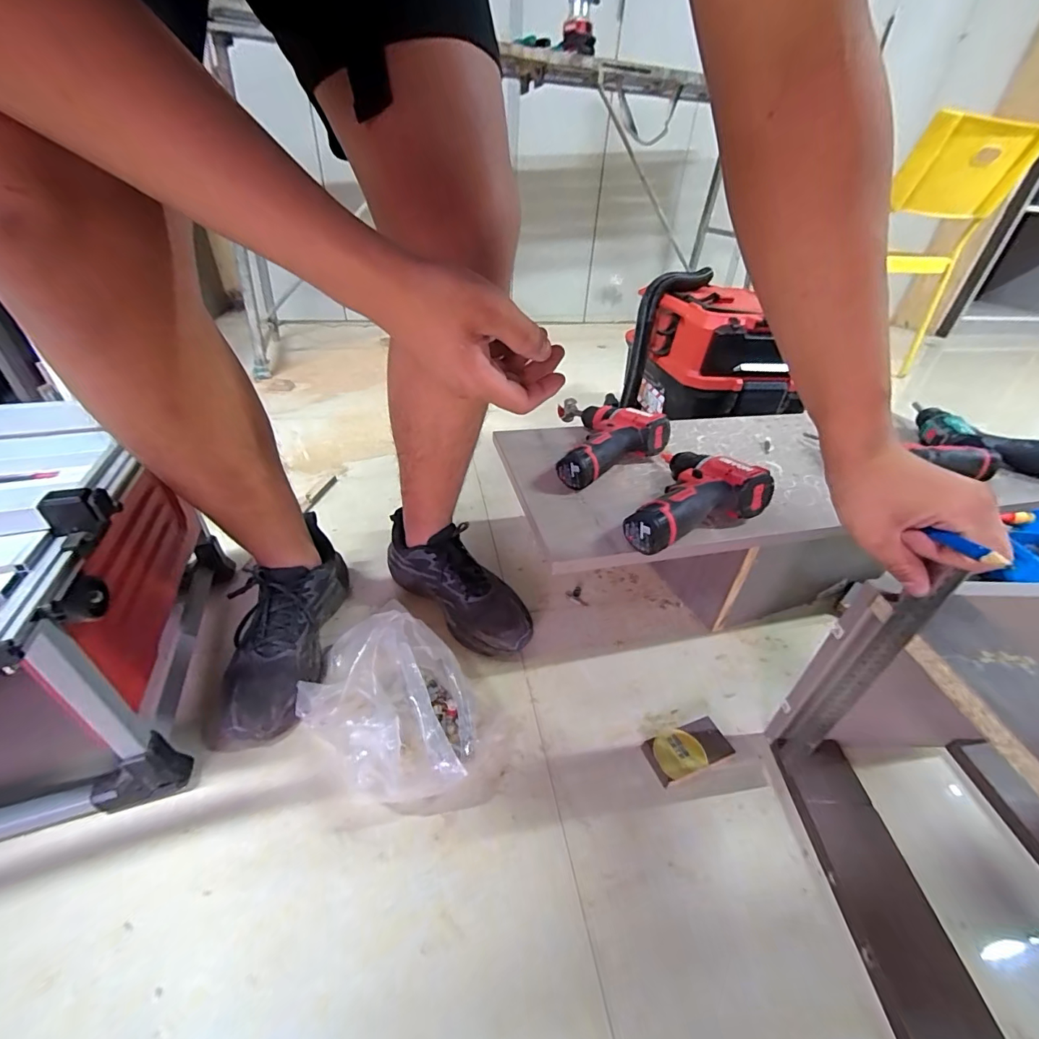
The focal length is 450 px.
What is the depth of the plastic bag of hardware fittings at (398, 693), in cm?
51.6
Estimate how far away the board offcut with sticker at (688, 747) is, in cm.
52.0
